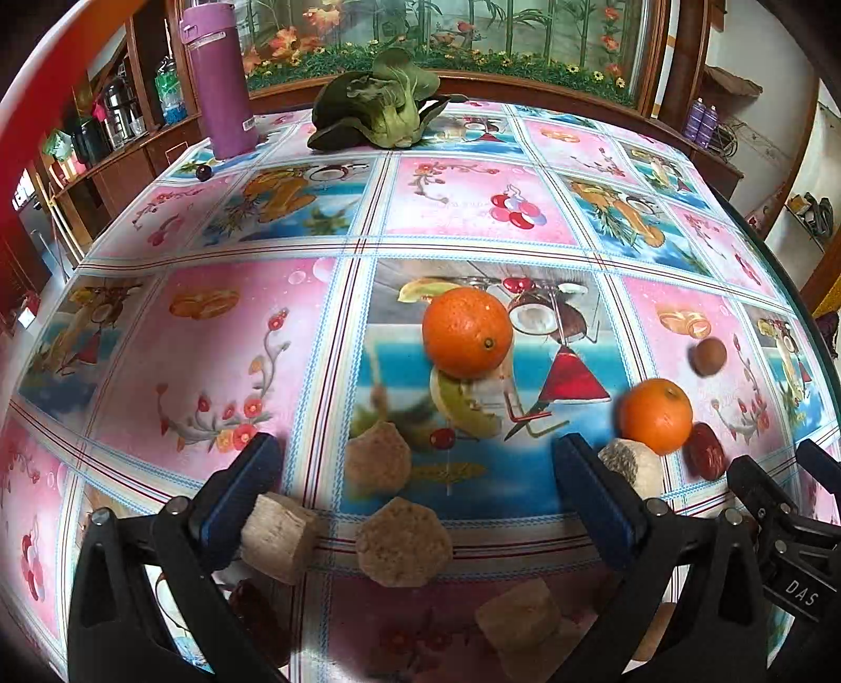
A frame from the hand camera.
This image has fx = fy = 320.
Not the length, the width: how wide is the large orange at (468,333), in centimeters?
3.2
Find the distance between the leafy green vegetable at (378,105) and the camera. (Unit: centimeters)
22.3
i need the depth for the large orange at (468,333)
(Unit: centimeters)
10.6
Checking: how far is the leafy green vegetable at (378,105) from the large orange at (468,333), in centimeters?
24.1
